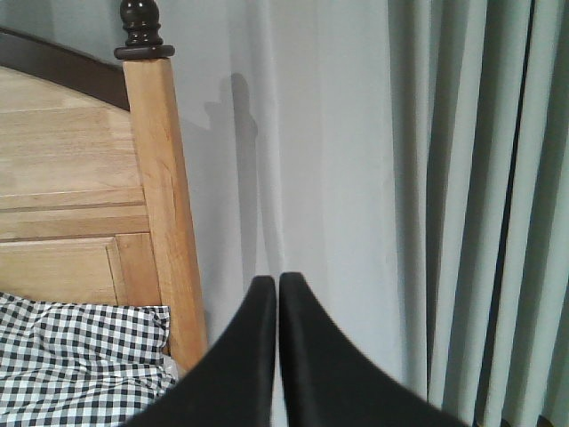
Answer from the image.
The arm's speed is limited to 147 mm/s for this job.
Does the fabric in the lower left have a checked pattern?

Yes, it has a small dark and white checked pattern.

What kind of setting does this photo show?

A bedroom, beside a wooden bed

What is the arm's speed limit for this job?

The arm's speed limit is 147 mm/s.

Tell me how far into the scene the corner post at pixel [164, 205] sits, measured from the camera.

Approx. 75.7 centimetres.

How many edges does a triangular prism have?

A triangular prism has nine edges.

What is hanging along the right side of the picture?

It is a pale grey-green curtain with vertical folds.

